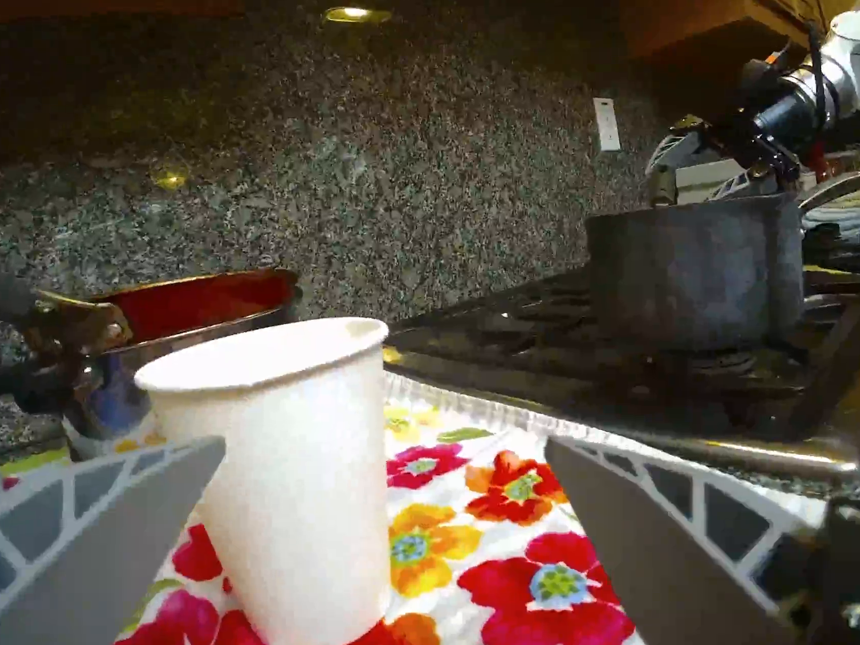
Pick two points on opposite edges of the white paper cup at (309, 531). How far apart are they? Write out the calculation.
Actual span ~ 12.6 cm
Endpoints: (254, 330), (341, 644)
Span in the image = sqrt((341 - 254)**2 + (644 - 330)**2) = 326 px
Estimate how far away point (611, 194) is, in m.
1.013
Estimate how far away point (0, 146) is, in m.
0.459
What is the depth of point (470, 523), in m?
0.226
